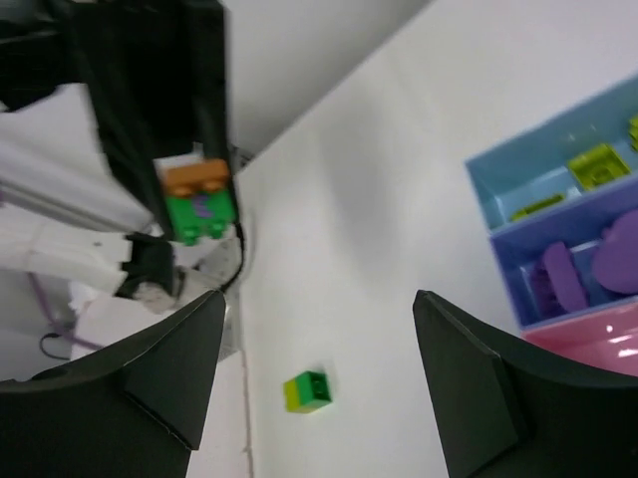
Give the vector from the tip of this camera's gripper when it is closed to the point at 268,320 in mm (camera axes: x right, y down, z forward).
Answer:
(-75, 81, 380)

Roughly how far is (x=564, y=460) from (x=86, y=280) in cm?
52.2

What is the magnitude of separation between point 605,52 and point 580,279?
0.227 metres

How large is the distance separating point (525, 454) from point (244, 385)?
483 mm

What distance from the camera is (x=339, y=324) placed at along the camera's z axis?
0.447m

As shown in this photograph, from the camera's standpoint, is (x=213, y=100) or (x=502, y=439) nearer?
(x=502, y=439)

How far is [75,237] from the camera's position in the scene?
456 millimetres

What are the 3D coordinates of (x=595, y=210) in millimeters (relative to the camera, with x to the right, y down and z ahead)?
(192, -24, 277)

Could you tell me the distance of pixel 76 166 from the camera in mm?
798

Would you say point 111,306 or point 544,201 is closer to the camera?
point 544,201

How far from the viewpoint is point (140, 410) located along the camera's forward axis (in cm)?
8.1

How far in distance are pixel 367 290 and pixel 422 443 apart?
163 mm

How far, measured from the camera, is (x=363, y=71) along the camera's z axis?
1.963 ft

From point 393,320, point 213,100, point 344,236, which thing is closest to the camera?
point 213,100

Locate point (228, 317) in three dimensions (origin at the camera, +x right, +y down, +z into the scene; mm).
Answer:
(-142, 107, 572)

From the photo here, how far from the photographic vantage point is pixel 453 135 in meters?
0.440

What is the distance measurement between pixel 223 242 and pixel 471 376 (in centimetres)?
60.2

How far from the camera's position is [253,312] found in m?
0.555

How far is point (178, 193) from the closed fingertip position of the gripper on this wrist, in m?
0.104

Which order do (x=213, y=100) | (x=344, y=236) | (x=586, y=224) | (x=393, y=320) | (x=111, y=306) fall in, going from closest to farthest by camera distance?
(x=213, y=100)
(x=586, y=224)
(x=393, y=320)
(x=344, y=236)
(x=111, y=306)

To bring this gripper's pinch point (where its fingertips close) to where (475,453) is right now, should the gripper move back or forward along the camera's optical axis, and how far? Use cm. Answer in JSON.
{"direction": "back", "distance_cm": 5.5}

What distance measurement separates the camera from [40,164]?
781mm

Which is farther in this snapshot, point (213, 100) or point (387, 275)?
point (387, 275)

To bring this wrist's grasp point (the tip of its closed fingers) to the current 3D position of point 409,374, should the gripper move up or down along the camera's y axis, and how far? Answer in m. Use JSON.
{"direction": "down", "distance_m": 0.103}

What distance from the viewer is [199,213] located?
0.211 metres

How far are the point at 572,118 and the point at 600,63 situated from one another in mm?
110

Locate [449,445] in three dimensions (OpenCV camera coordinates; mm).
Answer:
(35, 58, 112)
